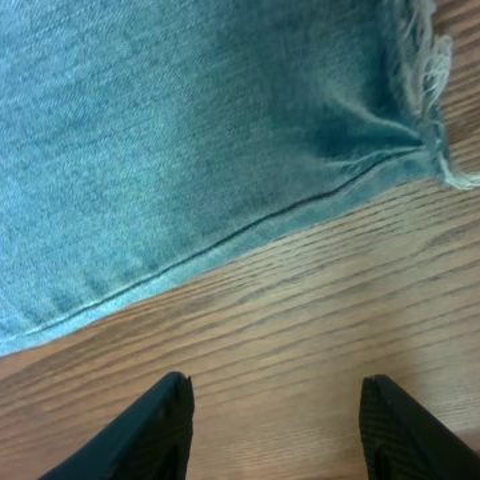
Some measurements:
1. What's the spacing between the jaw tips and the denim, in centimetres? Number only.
9.6
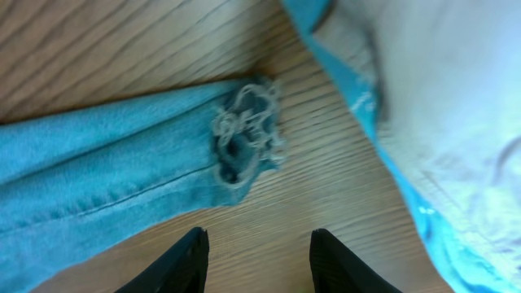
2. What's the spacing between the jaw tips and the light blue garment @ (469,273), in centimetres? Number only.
30.7
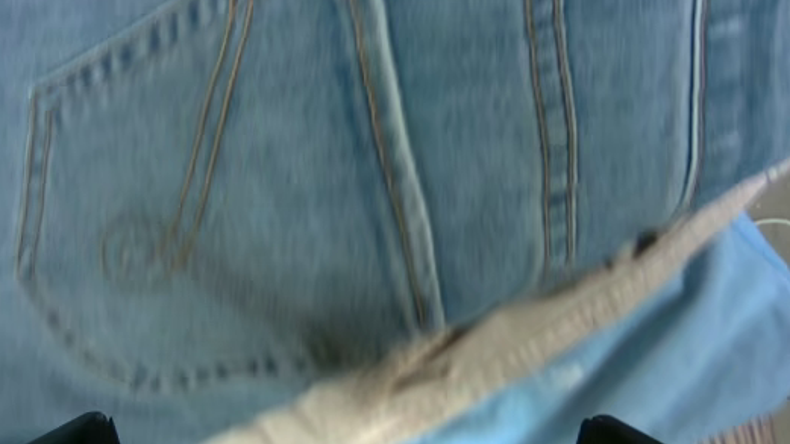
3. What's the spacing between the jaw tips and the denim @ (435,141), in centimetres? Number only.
7.5
